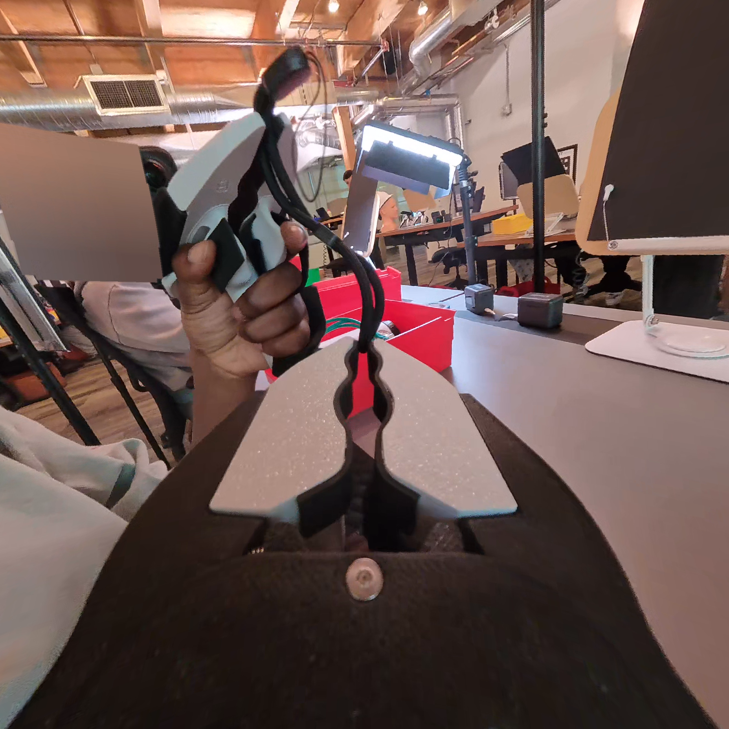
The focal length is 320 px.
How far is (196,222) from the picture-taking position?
15.7cm

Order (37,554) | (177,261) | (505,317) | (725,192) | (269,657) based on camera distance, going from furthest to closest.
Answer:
(505,317)
(725,192)
(37,554)
(177,261)
(269,657)

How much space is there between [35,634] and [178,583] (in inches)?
8.27

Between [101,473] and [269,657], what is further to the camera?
[101,473]

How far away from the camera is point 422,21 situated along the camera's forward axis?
14.481ft

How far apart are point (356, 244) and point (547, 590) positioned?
53.02 inches

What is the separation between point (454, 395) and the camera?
9.5cm

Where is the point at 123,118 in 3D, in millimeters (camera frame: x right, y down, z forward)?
(-2761, -2805, 3584)

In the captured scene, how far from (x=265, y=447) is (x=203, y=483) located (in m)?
0.015

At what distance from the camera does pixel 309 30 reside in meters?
4.084

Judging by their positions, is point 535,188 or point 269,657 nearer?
point 269,657

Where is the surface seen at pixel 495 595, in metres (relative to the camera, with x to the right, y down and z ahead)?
(0.020, 0.035, 0.049)

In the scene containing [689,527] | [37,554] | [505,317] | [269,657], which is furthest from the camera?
[505,317]

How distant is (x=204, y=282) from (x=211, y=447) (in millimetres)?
134

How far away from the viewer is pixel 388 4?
138.20 inches

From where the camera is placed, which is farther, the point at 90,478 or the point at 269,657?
the point at 90,478

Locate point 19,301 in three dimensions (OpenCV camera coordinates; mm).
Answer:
(-665, -121, 607)

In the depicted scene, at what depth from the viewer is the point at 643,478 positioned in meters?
0.294

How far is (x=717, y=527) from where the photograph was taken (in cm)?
24.4

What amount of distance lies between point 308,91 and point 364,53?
93.8 centimetres

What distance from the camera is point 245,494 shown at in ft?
0.218

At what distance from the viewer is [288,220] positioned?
7.28 inches

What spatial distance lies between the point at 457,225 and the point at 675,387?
8.257 feet
